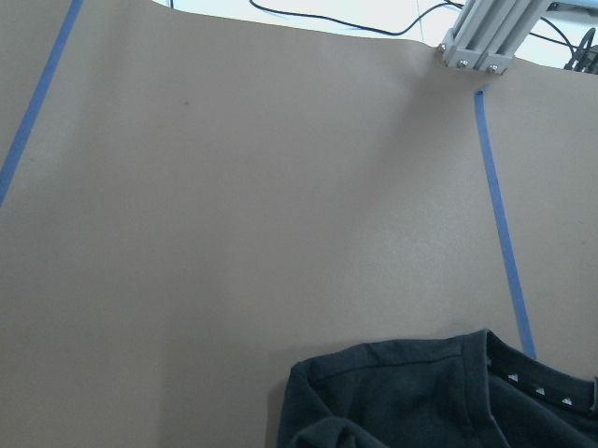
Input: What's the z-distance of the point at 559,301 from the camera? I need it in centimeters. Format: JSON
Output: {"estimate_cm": 34.5}
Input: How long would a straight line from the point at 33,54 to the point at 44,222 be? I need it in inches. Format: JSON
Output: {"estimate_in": 6.7}
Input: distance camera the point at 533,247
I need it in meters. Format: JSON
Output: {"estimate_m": 0.364}
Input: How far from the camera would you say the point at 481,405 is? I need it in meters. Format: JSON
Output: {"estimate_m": 0.288}
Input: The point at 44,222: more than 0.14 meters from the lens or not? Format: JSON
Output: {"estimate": true}
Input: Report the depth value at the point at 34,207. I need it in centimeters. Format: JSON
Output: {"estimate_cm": 31.8}
